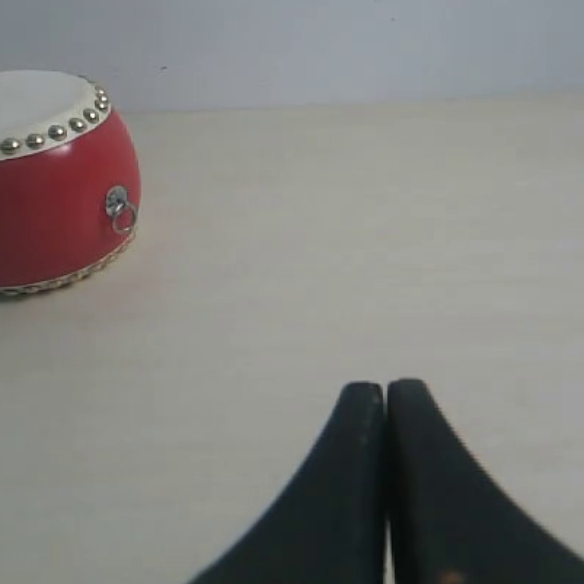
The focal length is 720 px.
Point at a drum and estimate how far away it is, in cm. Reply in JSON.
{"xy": [12, 192], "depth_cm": 38.5}
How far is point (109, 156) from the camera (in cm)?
43.3
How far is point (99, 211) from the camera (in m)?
0.430
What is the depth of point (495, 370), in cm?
38.1
